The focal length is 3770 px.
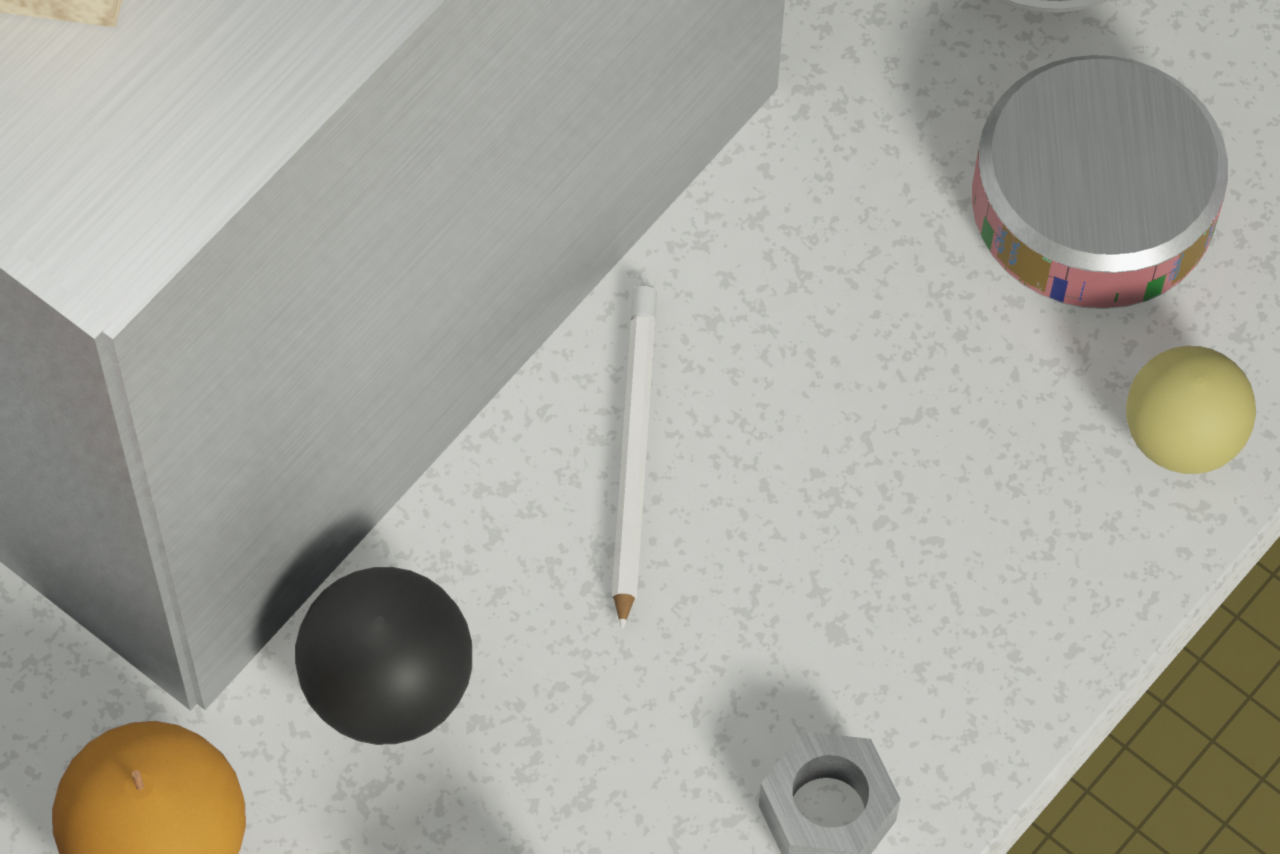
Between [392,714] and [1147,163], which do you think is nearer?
[392,714]

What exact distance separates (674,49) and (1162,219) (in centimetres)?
18.0

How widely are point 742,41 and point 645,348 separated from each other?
4.27 inches

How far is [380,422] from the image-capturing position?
3.931 feet

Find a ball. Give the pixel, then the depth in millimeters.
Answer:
(384,655), 1175 millimeters

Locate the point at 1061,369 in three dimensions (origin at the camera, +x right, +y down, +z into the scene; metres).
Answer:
(0.143, -0.020, 1.283)

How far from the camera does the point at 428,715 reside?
1187mm

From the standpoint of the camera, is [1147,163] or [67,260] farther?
[1147,163]

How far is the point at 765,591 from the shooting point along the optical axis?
1.245 m

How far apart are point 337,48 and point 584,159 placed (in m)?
0.191

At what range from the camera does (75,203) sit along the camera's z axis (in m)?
1.008

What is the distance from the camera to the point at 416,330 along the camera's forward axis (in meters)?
1.175

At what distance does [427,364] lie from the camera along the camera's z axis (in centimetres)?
120.2

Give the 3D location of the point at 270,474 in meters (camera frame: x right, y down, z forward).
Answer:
(-0.112, 0.014, 1.145)

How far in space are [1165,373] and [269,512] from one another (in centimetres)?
30.0

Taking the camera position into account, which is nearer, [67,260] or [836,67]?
[67,260]

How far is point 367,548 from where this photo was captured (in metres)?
1.251

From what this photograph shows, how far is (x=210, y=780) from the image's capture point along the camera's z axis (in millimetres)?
1163

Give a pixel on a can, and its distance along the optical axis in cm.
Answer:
[1099,181], 127.5 cm
